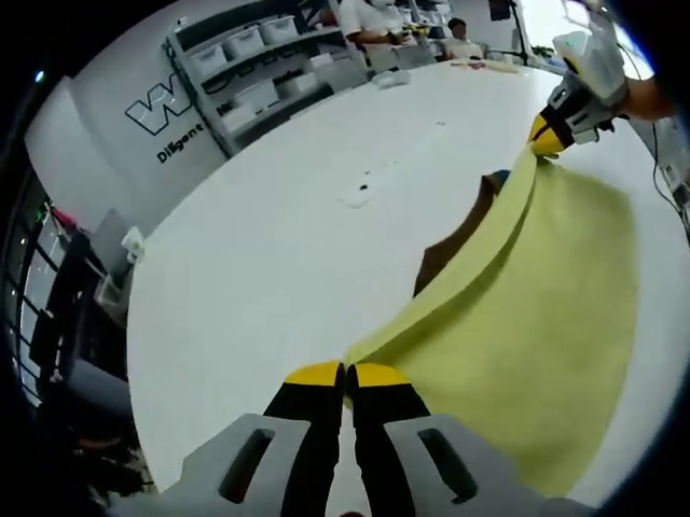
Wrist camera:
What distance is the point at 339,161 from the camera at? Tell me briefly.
34.7 cm, roughly.

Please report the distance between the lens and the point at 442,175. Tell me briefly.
The camera is 24.9 cm from the point at 442,175.

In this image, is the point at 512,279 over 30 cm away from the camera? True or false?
False

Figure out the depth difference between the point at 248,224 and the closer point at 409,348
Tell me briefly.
Roughly 18.5 cm.

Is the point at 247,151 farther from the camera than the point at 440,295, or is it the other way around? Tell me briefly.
The point at 247,151 is the more distant one.

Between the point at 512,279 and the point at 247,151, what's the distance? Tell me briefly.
Best guess: 74.0 cm.

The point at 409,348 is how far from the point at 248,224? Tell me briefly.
28.2 cm

